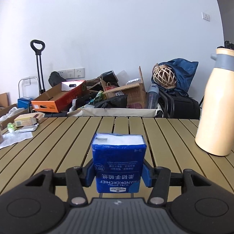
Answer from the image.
Estimate the distance between the camera and point (168,66). I need it in cm. 93.8 cm
For this image, is the camera closer to point (133,129) or not, when compared with the cream thermos jug located at (224,108)? no
Of the two, point (68,74) and point (90,207), which one is farther back? point (68,74)
